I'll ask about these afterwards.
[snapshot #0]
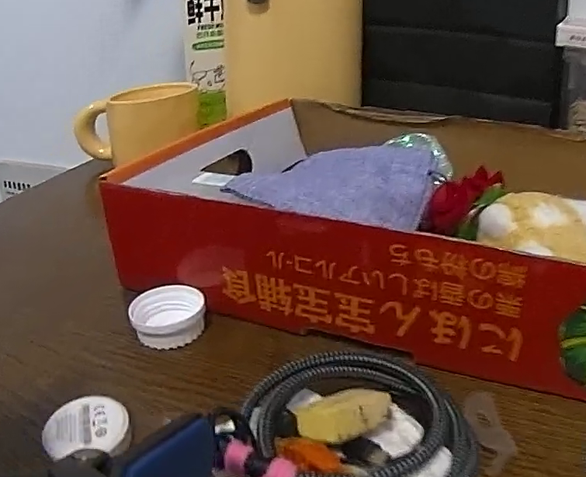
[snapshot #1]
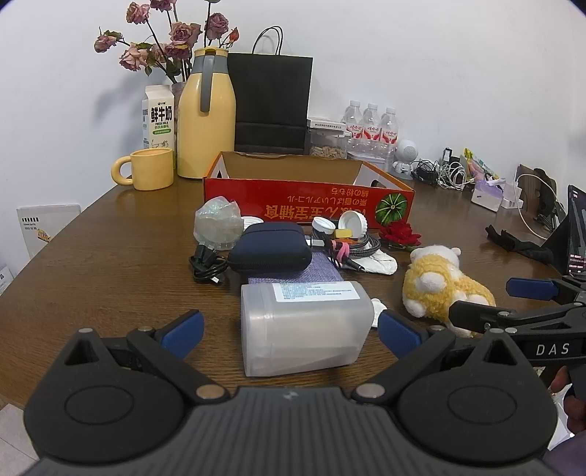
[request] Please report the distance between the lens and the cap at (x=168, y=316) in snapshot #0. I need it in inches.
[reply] Somewhere near 12 inches.
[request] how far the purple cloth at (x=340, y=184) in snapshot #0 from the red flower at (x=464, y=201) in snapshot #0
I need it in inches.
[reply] Approximately 3 inches.
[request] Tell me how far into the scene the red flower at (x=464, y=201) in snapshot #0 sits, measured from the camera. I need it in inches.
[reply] 13 inches from the camera.
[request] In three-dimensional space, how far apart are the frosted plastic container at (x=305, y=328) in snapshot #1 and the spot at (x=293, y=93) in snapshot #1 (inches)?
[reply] It comes to 26 inches.
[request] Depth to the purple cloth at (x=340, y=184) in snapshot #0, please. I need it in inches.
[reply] Looks like 13 inches.
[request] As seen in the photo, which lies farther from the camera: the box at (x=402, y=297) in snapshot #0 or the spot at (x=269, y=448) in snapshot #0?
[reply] The box at (x=402, y=297) in snapshot #0 is further away.
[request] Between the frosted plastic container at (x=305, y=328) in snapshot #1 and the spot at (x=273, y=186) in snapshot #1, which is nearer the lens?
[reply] Looks like the frosted plastic container at (x=305, y=328) in snapshot #1.
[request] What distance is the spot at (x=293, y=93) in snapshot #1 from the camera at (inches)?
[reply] I'd say 26 inches.
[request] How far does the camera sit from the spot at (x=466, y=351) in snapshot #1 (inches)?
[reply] The camera is 3 inches from the spot at (x=466, y=351) in snapshot #1.
